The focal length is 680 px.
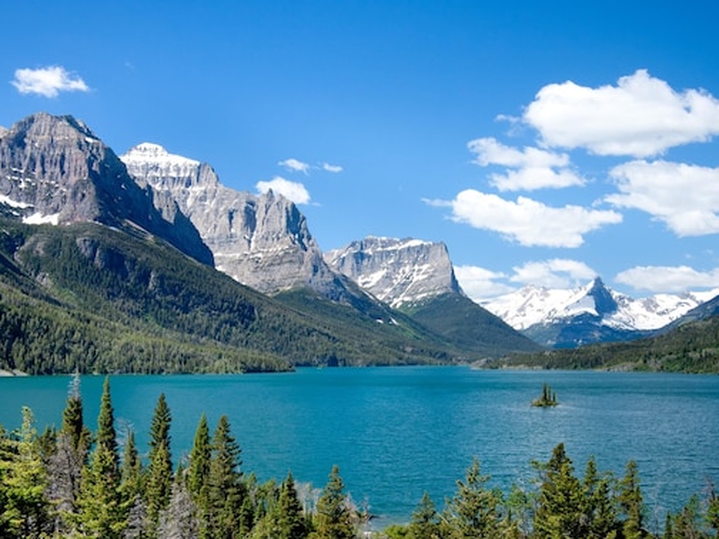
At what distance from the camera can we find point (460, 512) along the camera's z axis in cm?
4643

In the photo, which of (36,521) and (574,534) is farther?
(36,521)

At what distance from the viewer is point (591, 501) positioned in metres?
54.7

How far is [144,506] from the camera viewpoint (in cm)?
8027

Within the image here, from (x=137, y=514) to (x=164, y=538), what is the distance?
23.1 feet

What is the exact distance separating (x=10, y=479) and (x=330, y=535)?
98.9 ft

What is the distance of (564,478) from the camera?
46.1 meters

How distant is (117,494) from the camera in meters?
58.1

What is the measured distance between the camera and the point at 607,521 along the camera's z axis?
5118 centimetres

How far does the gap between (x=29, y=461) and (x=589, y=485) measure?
5564 centimetres

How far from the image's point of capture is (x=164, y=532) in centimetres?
7092

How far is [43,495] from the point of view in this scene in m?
72.8

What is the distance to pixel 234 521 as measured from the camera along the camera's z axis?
7730 cm

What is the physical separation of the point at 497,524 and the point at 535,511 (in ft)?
64.1

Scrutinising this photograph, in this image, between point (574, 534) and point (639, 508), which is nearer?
point (574, 534)

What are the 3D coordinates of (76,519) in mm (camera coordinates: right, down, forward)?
(-22747, 20193, 56165)

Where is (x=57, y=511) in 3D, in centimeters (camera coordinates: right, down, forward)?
(-3014, 2424, 6992)

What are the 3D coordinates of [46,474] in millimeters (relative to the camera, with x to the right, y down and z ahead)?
(-34409, 22580, 76978)

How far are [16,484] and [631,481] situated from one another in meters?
63.7

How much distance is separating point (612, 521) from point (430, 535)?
22.1 m
